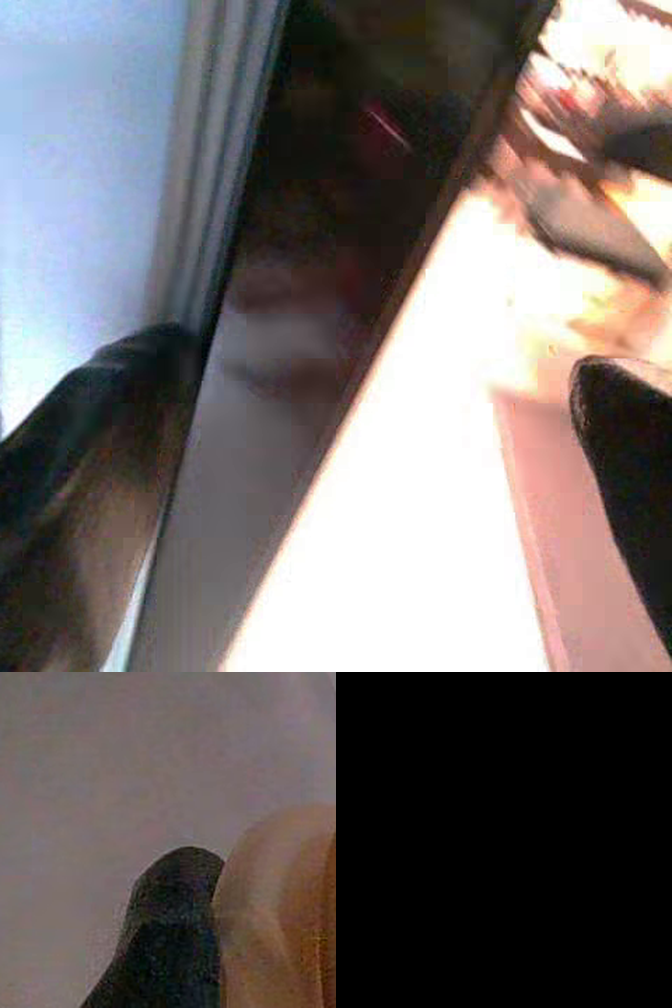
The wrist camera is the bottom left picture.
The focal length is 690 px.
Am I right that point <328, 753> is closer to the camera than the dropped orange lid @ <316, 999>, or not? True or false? false
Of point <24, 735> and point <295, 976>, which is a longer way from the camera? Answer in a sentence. Point <24, 735> sits farther back.
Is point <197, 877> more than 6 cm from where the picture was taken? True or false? true
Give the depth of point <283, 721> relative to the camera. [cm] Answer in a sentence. That's 73.5 cm.
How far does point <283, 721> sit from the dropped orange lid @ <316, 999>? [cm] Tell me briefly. 68.5 cm or so.
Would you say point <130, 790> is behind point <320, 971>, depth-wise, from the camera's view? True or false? true
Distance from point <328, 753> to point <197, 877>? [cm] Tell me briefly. Roughly 67.3 cm.
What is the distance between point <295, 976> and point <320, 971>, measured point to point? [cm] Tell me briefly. ~0.3 cm
